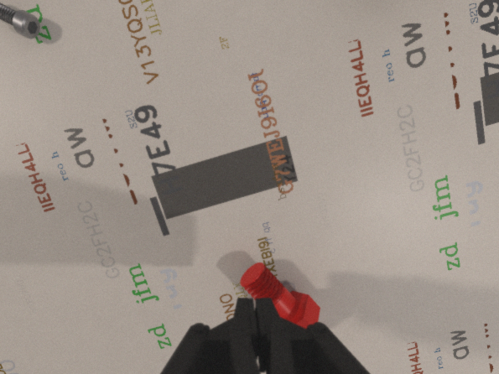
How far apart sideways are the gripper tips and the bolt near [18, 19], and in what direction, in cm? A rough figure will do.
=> 12 centimetres left
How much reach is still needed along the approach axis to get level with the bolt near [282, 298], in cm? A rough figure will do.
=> ~3 centimetres
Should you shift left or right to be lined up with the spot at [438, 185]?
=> right
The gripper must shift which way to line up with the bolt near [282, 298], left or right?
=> right
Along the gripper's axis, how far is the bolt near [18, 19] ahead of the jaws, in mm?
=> ~45 millimetres
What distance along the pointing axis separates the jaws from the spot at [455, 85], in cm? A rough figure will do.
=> ~6 centimetres
